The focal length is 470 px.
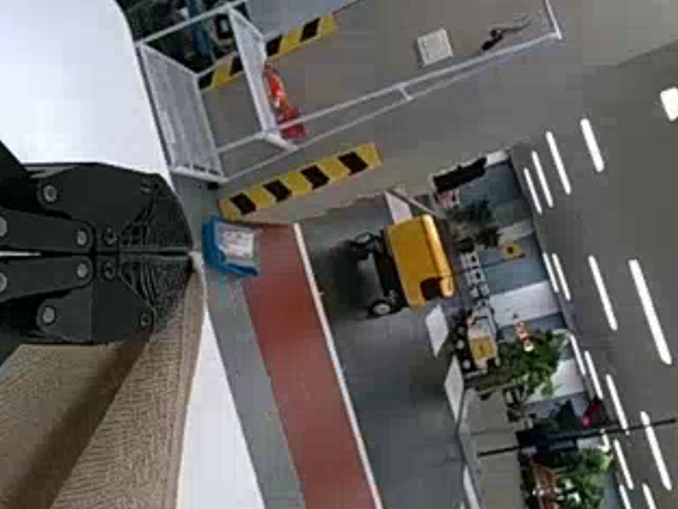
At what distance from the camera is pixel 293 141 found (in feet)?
6.686

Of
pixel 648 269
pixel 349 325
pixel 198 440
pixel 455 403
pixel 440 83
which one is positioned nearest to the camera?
pixel 198 440

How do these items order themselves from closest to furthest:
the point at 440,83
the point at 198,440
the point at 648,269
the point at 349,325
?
the point at 198,440, the point at 440,83, the point at 349,325, the point at 648,269

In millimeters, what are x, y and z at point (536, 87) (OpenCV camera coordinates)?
(768, -651, 1803)

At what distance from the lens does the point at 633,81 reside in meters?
1.975

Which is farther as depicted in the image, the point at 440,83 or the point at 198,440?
the point at 440,83

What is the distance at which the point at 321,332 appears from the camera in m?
3.023

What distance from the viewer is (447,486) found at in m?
4.784

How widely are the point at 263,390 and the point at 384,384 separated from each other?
1.988 meters

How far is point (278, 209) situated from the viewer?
244.6 centimetres

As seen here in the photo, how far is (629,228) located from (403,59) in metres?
4.663

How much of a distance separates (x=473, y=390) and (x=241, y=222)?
680.4 centimetres

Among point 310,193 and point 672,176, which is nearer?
point 310,193

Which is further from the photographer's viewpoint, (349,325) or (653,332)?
(653,332)

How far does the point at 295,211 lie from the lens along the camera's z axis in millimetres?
2599

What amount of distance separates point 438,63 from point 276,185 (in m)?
0.878

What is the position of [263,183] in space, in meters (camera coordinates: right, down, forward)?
(-0.349, -0.331, 2.175)

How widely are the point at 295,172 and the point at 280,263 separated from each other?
77.8 centimetres

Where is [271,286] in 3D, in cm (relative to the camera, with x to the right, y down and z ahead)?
(-36.4, 17.6, 256.5)

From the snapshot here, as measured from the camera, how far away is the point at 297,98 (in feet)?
6.958

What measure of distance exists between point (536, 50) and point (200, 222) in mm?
1547

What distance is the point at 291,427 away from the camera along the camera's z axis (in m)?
2.292

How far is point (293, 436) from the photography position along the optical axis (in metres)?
2.275
